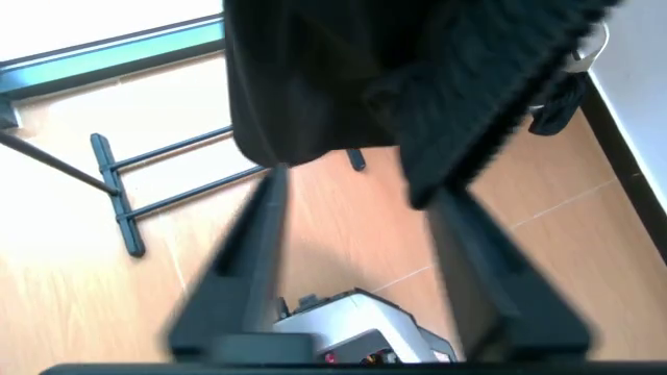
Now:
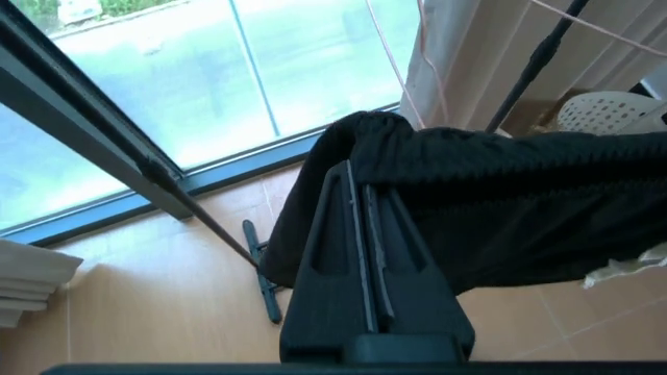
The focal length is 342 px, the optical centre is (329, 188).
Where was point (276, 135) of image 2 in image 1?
[137, 25]
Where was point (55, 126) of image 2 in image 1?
out of view
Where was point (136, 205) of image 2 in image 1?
out of view
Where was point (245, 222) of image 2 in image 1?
[94, 136]
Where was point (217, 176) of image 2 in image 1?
[50, 74]
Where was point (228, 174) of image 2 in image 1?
[68, 72]
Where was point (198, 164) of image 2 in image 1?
[19, 54]
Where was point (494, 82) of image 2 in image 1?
out of view
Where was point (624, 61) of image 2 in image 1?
out of view
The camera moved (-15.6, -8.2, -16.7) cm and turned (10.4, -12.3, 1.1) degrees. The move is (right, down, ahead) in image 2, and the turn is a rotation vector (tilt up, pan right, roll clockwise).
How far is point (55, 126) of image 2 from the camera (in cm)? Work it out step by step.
In image 1: out of view, so can't triangulate
Depth ≈ 77.2 cm
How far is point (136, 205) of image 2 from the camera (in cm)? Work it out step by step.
In image 1: out of view, so can't triangulate
Depth ≈ 142.0 cm
